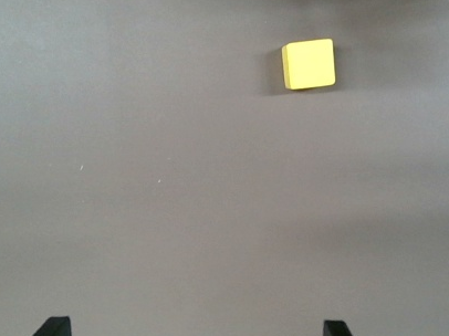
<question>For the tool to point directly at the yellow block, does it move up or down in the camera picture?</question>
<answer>up</answer>
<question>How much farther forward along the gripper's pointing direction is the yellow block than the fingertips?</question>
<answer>12.5 inches</answer>
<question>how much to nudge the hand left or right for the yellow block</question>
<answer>right by 3.9 inches</answer>
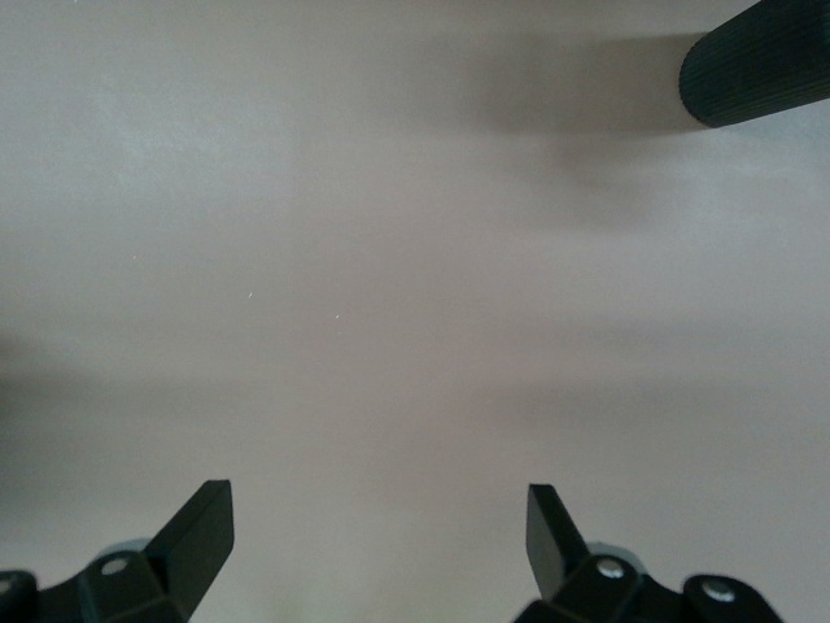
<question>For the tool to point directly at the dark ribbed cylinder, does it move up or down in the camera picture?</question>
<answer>up</answer>
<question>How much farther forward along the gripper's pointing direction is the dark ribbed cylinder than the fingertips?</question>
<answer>10.1 inches</answer>
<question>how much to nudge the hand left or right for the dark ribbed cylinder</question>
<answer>right by 11.2 inches</answer>
